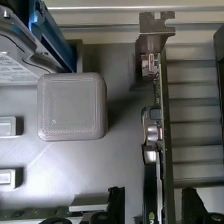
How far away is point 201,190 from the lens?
0.242 metres

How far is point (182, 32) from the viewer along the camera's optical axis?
10.01 inches

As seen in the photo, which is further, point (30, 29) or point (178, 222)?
point (178, 222)

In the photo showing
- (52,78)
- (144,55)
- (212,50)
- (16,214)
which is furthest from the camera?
(212,50)

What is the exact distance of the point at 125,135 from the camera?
0.245 meters

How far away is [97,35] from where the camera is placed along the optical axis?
259mm

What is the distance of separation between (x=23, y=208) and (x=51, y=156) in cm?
5.4

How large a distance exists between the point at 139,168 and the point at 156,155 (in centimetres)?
7.9

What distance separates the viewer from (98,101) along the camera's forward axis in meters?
0.105

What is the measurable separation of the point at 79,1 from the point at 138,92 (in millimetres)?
116

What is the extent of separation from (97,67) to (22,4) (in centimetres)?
13.6

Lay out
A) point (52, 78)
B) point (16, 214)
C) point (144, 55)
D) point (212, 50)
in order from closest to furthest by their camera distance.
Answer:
1. point (52, 78)
2. point (144, 55)
3. point (16, 214)
4. point (212, 50)

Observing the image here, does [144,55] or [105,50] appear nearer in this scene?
[144,55]

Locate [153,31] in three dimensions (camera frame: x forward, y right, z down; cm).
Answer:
(12.8, 2.2, -4.2)

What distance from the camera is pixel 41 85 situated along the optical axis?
10.8 centimetres

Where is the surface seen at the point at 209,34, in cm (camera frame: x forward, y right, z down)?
(25.2, 10.3, -8.1)

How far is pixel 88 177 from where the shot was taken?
243 mm

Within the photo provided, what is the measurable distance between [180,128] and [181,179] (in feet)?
0.166

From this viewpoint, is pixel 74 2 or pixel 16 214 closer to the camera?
pixel 16 214

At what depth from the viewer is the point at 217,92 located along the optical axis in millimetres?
245

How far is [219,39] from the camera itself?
0.225 m

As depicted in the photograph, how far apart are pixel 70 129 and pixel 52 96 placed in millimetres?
16

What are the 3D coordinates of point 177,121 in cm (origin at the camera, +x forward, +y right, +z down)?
(24.9, 6.6, 1.0)
